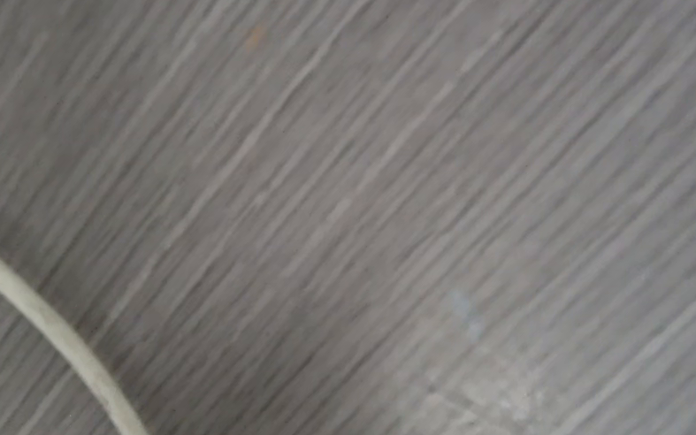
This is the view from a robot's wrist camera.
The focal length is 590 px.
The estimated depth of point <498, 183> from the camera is nine centimetres.
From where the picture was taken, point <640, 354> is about ten centimetres away.
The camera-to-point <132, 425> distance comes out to nine centimetres.
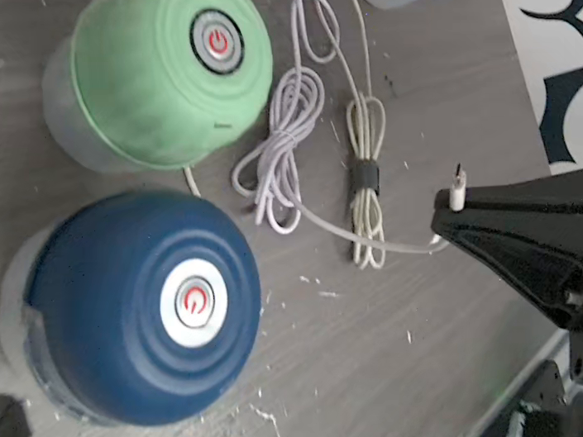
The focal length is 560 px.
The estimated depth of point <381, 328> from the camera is forty-six centimetres.
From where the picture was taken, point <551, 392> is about sixty centimetres away.
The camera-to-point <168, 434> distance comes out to thirty-three centimetres.
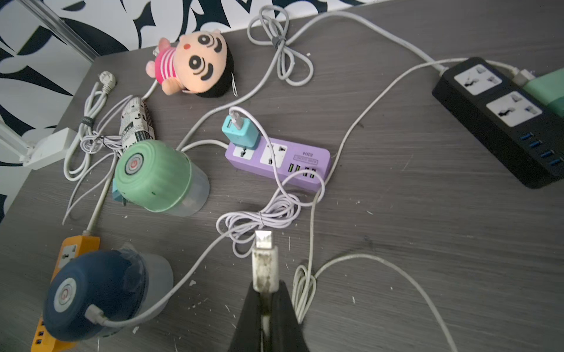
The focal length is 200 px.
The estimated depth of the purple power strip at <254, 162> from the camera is twenty-nine centimetres.
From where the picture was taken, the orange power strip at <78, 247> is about thirty-four centimetres away.
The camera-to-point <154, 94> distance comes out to forty-nine centimetres.
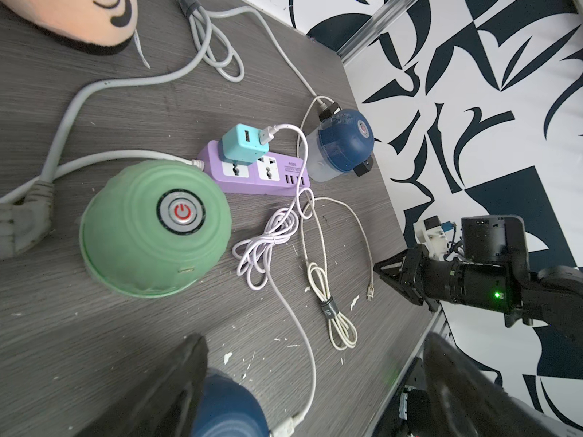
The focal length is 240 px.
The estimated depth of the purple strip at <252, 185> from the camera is thirty-two centimetres.
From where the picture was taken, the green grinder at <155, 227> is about fifteen centimetres away.
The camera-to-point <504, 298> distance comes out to twenty-eight centimetres.
